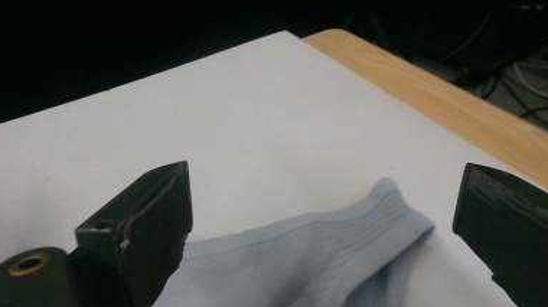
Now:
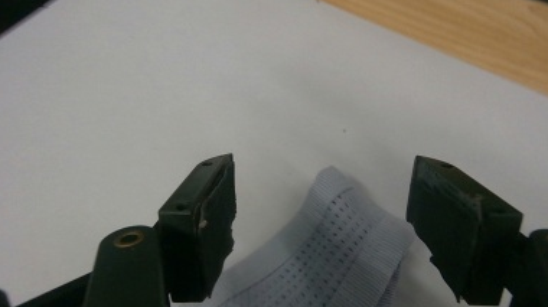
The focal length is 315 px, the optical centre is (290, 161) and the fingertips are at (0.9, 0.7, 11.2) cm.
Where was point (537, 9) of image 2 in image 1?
[538, 133]
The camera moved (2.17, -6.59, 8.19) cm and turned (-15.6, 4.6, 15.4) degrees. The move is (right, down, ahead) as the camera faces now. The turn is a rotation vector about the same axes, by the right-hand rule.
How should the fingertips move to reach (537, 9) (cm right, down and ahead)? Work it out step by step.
Same point in image 1: (538, 133)
Lens distortion: small
Without the rotation = (538, 133) rotated by (15.6, -4.6, -15.4) degrees = (492, -18)
Disparity in x = 492 - 537 = -45 px
Pixels from centre = 492 - 290 = 202 px
Depth = (focal length * move right - pixels from centre * move ahead) / disparity = (315 * 2.17 - 202 * 8.19) / (-45) = (683.55 - 1654.38) / (-45) = -970.83 / (-45) = 21.6 cm
Right of the camera ~ 17.1 cm
Down from the camera ~ -10.5 cm
Offset = (right, down, depth) - fingertips = (17.1, -10.5, 21.6) - (0.9, 0.7, 11.2) = (16.2, -11.2, 10.4) cm
If I closed now, would that point be between the fingertips? no
